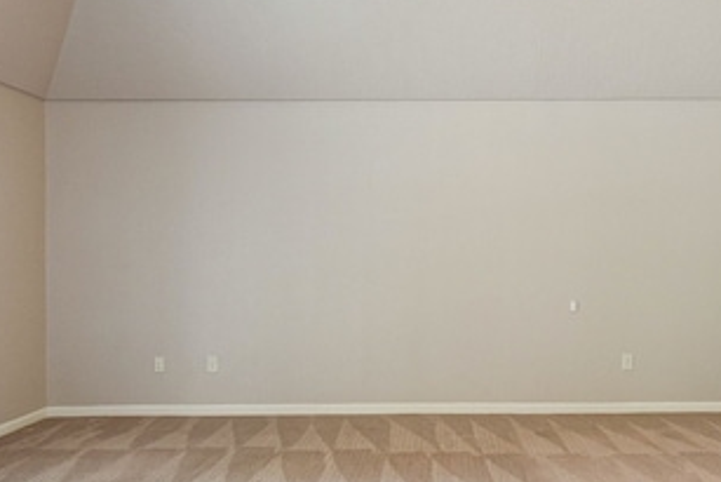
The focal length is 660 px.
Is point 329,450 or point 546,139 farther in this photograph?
point 546,139

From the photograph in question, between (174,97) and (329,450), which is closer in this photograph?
(329,450)

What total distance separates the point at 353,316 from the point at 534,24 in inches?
114

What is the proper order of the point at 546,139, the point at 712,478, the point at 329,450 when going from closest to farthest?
the point at 712,478 < the point at 329,450 < the point at 546,139

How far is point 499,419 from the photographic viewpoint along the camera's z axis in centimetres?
541

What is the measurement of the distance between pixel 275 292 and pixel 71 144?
86.7 inches

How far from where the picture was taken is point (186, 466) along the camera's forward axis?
4.52 metres

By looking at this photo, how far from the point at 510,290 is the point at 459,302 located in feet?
1.56

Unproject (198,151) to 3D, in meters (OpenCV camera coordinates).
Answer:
(-1.38, -0.77, 6.19)

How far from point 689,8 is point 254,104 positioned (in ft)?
12.3

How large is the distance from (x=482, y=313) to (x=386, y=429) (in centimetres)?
135

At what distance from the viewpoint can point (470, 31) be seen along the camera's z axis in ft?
17.7

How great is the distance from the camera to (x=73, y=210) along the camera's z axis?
6271 mm

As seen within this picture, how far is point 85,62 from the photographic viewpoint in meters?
6.02

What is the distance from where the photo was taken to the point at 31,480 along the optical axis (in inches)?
172

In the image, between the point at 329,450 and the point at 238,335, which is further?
the point at 238,335

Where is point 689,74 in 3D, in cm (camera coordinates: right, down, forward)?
(285, -144, 542)

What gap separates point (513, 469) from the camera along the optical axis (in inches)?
162

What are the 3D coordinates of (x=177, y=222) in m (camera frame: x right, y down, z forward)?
(-1.57, -0.15, 6.17)

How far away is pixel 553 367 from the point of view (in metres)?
5.66

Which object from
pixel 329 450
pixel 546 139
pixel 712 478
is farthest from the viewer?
pixel 546 139

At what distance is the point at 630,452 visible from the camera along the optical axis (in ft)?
14.3

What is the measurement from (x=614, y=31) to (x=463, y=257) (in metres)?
2.26
